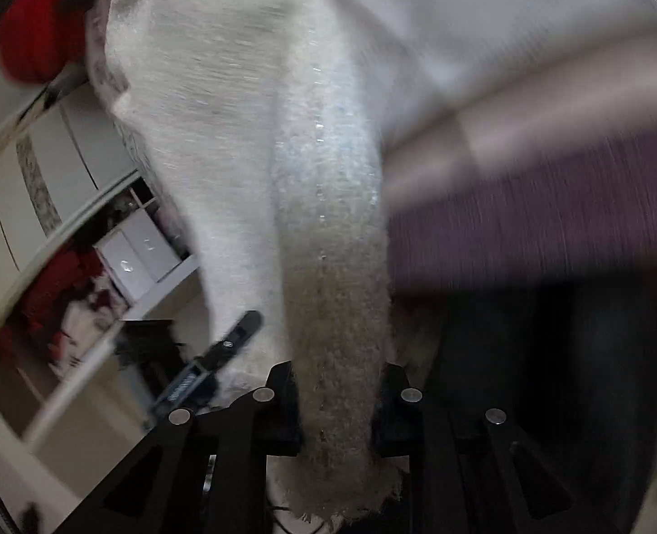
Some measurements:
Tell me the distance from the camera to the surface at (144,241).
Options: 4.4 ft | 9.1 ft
4.4 ft

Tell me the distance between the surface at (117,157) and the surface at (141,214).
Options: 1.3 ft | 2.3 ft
1.3 ft

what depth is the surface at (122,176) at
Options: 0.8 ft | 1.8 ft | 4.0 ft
4.0 ft

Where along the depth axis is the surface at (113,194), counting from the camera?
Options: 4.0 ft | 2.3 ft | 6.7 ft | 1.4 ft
4.0 ft

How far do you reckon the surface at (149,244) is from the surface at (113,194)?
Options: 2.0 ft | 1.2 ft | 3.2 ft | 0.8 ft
1.2 ft

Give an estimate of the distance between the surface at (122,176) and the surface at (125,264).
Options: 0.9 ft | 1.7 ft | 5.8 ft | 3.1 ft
1.7 ft

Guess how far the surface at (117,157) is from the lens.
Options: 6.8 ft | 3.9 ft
3.9 ft

